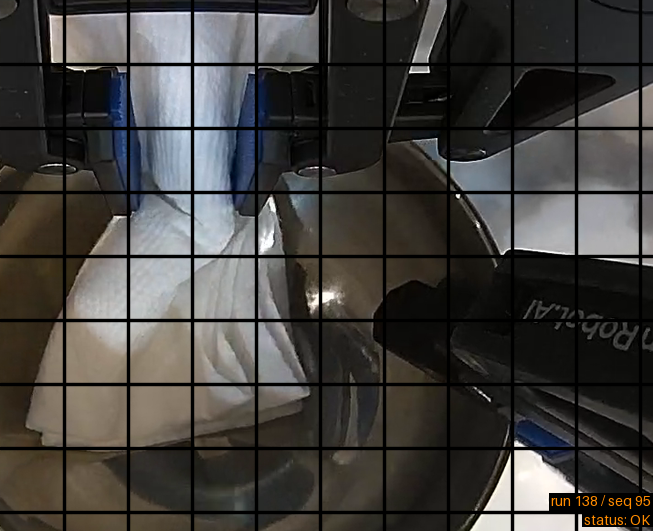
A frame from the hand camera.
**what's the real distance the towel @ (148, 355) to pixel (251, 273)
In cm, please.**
2.7

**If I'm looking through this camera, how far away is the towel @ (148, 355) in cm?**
12.8

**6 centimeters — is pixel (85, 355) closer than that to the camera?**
no

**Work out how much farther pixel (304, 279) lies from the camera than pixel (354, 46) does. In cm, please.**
8.1

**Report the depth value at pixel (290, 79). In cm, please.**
10.2

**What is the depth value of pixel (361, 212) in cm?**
14.9

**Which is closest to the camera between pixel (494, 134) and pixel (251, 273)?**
pixel (494, 134)

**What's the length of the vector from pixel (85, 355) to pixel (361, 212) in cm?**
6.5

